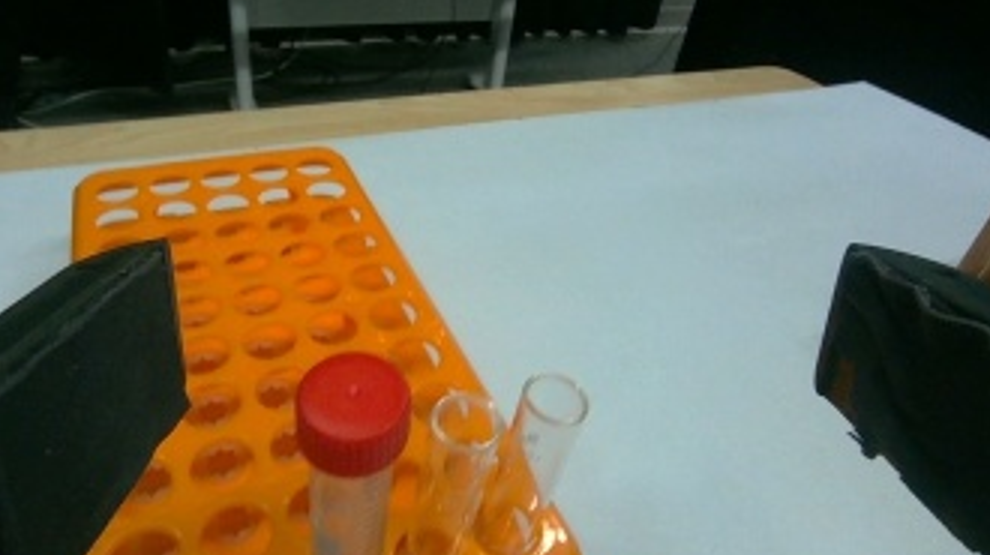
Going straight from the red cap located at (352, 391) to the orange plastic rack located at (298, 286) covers 5.6 inches.
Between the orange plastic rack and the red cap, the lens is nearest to the red cap.
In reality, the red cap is 0.8 inches wide.
